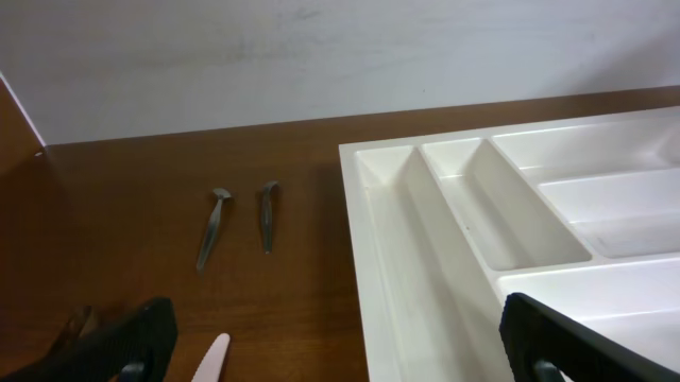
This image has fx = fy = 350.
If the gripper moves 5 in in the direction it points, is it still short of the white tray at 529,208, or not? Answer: Yep.
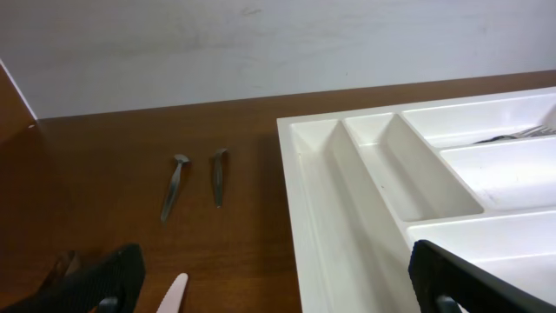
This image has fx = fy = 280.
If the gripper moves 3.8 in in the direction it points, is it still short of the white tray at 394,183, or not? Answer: Yep.
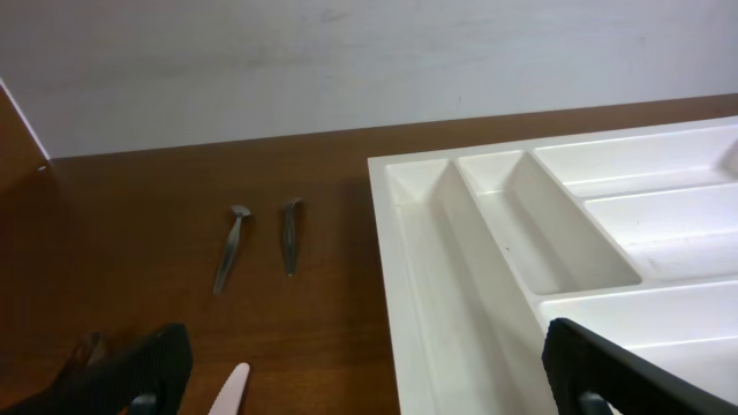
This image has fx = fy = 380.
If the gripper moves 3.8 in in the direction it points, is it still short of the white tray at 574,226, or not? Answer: Yep.
